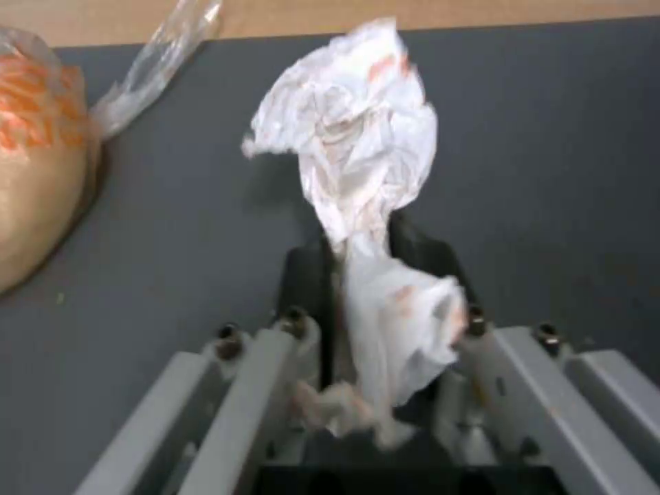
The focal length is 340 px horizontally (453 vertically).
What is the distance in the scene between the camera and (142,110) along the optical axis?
160 mm

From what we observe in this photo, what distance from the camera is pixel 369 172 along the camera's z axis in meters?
0.111

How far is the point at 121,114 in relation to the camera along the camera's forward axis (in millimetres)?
155
